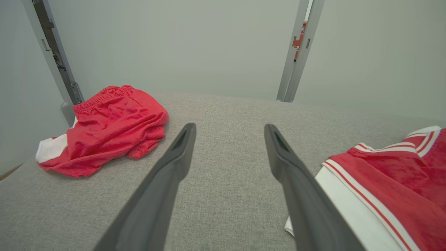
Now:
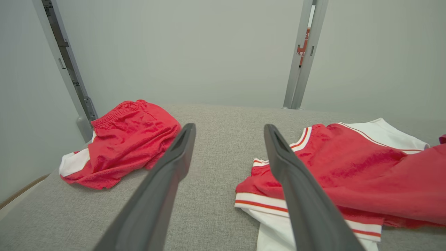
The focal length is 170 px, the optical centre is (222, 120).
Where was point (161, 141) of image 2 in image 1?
[145, 128]
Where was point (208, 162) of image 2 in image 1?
[195, 152]
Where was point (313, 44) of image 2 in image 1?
[309, 37]
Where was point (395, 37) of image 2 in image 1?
[391, 34]
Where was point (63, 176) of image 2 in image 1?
[39, 162]
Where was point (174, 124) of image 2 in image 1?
[160, 111]
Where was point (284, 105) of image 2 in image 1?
[277, 97]
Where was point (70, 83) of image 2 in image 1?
[55, 67]
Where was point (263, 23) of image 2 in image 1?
[260, 12]
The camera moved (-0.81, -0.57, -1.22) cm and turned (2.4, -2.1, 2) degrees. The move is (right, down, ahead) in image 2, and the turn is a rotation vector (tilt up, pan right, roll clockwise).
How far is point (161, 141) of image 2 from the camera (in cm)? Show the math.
In image 1: (145, 128)
Lens distortion: small
Corrected for the turn = (145, 128) rotated by (-2.4, 2.1, -2) degrees = (153, 138)
Shift in x = 153 − 161 = -8 px, too small to triangulate
Depth by eye ≈ 26.3 cm
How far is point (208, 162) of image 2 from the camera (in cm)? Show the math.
In image 1: (195, 152)
Lens distortion: small
Corrected for the turn = (195, 152) rotated by (-2.4, 2.1, -2) degrees = (202, 160)
Shift in x = 202 − 208 = -6 px, too small to triangulate
Depth by eye ≈ 26.9 cm
